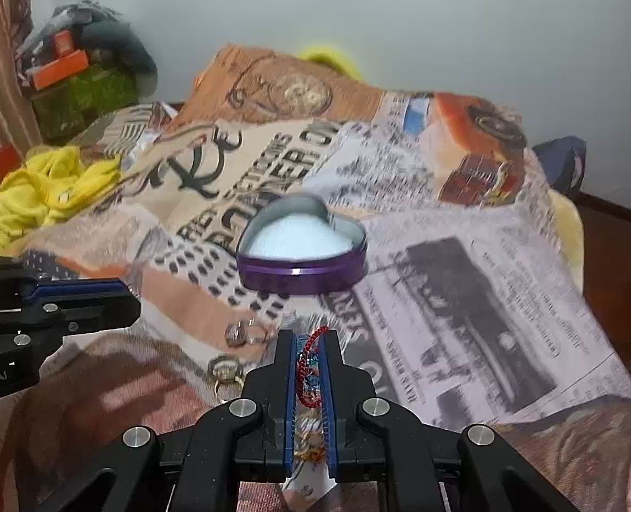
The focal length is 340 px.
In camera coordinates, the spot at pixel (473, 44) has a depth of 108.3 centimetres.
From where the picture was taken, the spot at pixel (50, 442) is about 12.9 centimetres away.
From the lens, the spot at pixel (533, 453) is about 14.3 centimetres away.
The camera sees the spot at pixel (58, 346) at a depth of 10.3 centimetres.
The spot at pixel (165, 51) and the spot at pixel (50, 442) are 179.7 centimetres apart.
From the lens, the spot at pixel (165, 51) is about 137.4 centimetres away.
